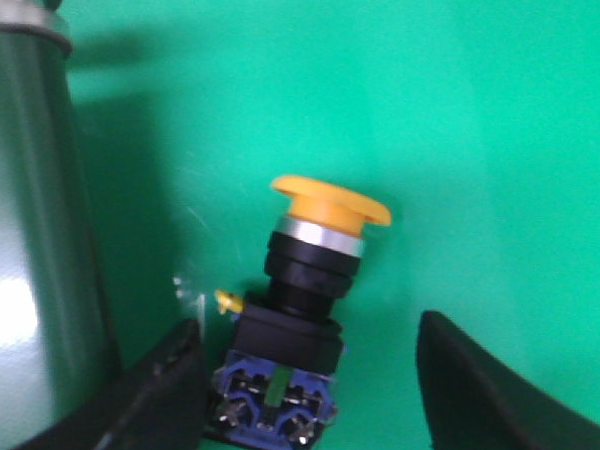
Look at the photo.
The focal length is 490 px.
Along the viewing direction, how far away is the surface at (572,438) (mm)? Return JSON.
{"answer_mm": 66}

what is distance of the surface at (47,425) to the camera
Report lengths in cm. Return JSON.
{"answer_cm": 9.9}

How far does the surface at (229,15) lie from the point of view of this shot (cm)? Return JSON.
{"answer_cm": 18.5}

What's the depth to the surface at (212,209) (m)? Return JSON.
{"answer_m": 0.176}

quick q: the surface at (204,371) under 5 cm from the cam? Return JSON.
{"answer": false}

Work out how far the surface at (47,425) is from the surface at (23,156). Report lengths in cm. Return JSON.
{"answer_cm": 5.4}

